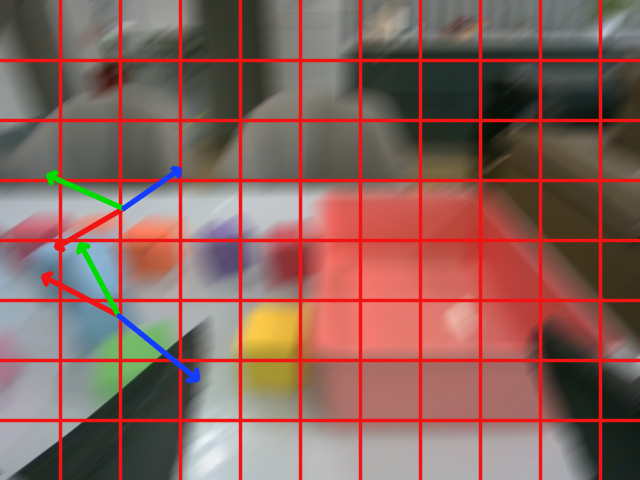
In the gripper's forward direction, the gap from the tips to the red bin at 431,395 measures 15 centimeters.
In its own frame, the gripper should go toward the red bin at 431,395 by 9 centimeters to the right and 21 centimeters down.
